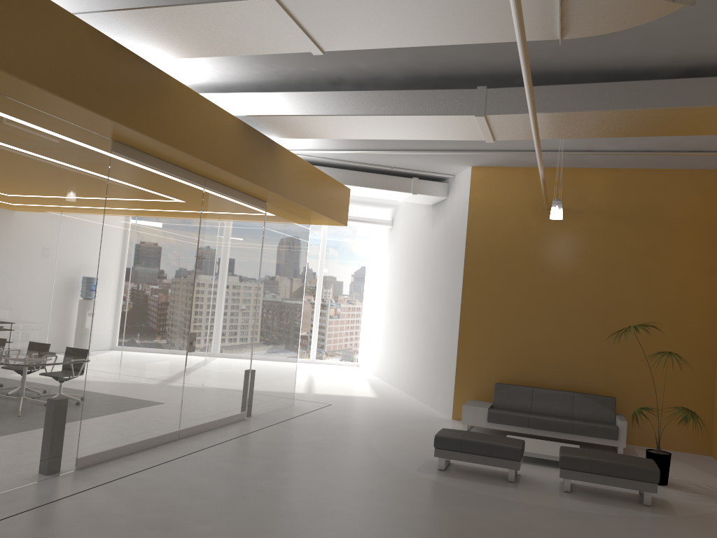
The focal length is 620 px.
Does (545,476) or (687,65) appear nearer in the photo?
(687,65)

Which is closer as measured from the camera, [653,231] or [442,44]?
[442,44]

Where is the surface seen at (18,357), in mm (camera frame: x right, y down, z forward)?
(-2920, 761, 5334)

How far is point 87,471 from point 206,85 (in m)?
4.82

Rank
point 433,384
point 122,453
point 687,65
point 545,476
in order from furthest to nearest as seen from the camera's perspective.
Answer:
point 433,384 > point 545,476 > point 122,453 > point 687,65

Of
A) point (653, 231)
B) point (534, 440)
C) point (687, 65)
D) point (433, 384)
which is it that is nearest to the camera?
point (687, 65)

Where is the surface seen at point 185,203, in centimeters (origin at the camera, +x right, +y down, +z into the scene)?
(-209, -79, 751)

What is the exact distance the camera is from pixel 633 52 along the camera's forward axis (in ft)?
19.7

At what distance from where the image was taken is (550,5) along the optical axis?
4.46m

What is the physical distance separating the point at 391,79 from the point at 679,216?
18.7 feet

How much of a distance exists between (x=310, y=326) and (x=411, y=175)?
24.9 ft

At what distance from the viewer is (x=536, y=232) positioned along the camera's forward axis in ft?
35.1

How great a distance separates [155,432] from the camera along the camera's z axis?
724cm

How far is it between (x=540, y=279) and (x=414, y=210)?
452cm

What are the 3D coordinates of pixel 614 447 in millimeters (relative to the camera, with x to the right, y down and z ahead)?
(3977, 2769, 9649)

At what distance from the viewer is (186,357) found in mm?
7758

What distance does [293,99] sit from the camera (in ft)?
24.5

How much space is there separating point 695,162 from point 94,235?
8690 mm

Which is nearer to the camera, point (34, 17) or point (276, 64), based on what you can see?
point (34, 17)

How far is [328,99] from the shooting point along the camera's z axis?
732 cm

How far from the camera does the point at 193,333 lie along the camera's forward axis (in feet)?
25.7

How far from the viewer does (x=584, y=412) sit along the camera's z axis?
977 centimetres

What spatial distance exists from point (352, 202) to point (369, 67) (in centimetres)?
921
